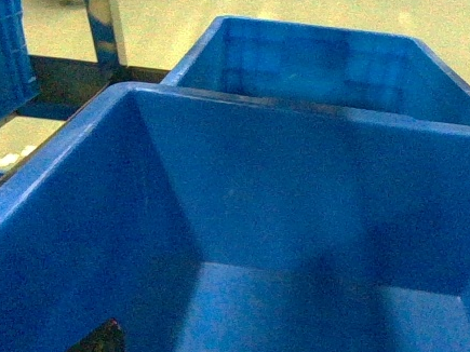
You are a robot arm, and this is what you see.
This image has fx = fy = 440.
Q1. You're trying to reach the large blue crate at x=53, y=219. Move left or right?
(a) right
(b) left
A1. b

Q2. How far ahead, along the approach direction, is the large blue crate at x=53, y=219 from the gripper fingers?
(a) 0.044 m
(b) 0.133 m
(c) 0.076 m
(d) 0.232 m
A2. b

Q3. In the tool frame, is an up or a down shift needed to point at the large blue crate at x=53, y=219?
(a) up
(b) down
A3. b

